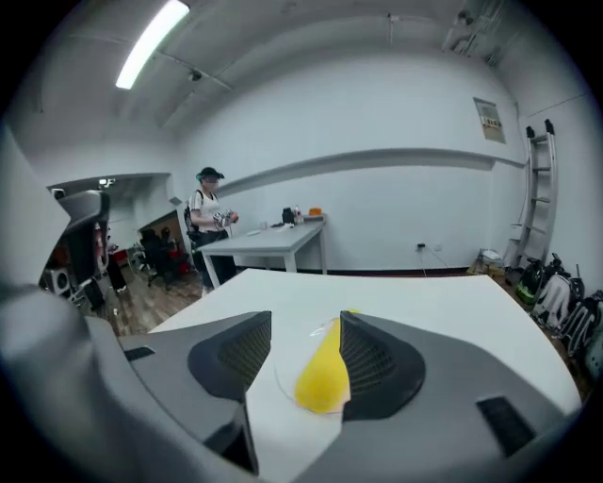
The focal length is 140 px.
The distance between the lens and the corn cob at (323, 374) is 0.14m.
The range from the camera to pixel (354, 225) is 1.60m.
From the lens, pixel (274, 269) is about 2.14m away.
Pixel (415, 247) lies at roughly 1.42m from the camera.
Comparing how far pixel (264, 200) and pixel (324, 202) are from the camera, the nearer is pixel (324, 202).
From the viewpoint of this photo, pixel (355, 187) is 1.47m away.
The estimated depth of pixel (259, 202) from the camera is 1.93m.
